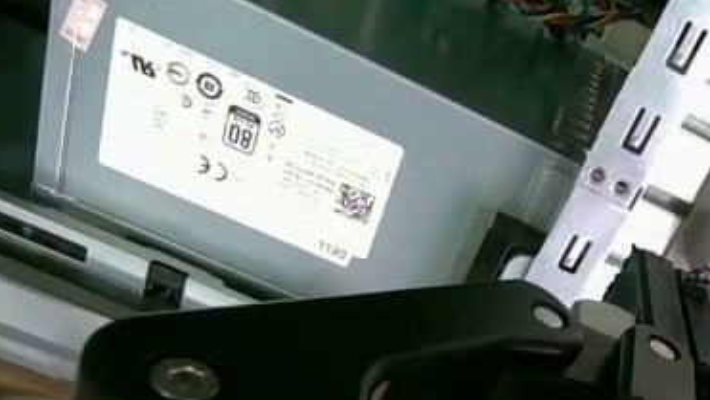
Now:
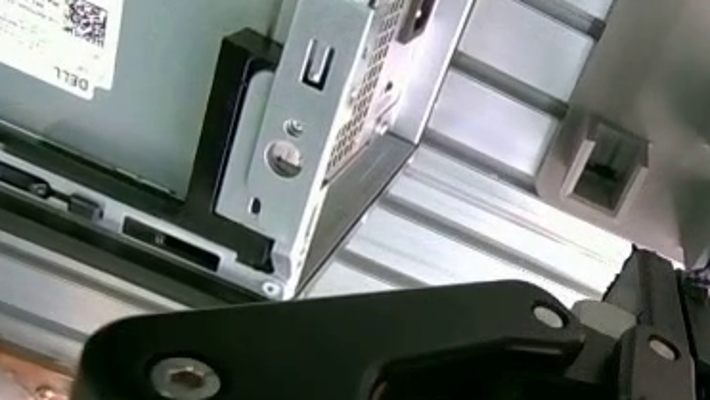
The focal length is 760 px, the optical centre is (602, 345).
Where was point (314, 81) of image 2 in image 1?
[568, 266]
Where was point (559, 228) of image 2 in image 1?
hidden
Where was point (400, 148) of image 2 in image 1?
hidden
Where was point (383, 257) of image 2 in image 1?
hidden
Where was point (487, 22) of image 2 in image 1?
hidden
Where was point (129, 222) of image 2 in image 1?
hidden
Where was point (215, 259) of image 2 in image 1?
out of view
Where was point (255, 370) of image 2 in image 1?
on the gripper
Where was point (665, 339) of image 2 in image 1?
on the gripper
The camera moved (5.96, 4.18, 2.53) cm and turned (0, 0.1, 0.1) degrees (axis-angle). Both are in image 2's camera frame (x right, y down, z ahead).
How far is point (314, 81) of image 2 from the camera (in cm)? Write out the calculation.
In image 1: (568, 266)
Lens distortion: small
Without the rotation = (568, 266) rotated by (0, -0.1, -0.1) degrees = (567, 266)
Shift in x = 567 - 314 = 253 px
Pixels from centre = 567 - 602 = -35 px
Depth = (focal length * move right - pixels from centre * move ahead) / shift = (760 * 5.96 - (-35) * 2.53) / 253 = (4529.6 - (-88.55)) / 253 = 4618.15 / 253 = 18.3 cm
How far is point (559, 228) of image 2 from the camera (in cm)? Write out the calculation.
In image 1: hidden, so can't triangulate
Depth: about 38.5 cm
